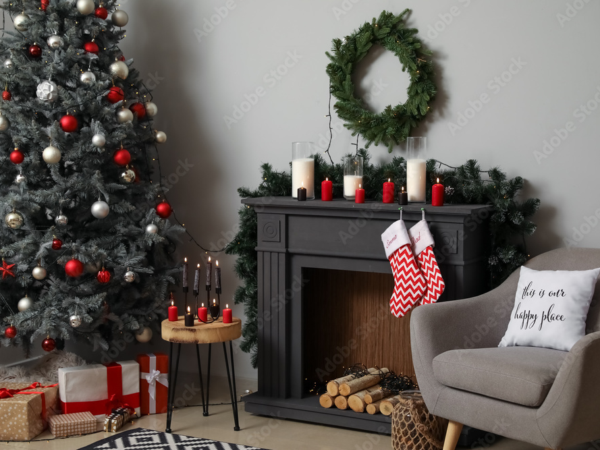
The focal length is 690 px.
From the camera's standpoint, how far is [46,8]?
342 centimetres

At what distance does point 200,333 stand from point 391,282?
3.47 ft

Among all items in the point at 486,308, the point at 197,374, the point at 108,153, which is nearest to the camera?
the point at 486,308

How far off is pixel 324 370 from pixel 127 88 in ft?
6.08

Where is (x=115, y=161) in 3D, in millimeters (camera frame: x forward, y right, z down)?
(3502, -938, -323)

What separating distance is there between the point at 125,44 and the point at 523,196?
2.49 meters

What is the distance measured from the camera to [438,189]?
121 inches

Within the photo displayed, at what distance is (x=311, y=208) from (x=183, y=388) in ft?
4.58

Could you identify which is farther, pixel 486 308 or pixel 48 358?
pixel 48 358

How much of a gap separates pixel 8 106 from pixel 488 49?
2326 mm

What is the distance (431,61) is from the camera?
341 centimetres

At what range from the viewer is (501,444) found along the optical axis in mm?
3010

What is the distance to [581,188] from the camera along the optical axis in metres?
3.17

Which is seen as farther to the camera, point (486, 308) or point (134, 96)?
point (134, 96)

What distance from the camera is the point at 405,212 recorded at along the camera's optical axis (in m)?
3.11

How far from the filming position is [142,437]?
315cm

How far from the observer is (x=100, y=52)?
354cm

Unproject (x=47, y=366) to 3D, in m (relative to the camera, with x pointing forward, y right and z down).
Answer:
(3.61, -1.32, 0.74)

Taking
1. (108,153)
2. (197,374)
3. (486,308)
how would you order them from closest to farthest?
(486,308) → (108,153) → (197,374)

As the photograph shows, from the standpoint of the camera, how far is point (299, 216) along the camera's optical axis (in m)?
3.36

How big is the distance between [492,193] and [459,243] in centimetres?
32

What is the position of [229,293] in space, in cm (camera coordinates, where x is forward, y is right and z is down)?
(406, -42, 41)
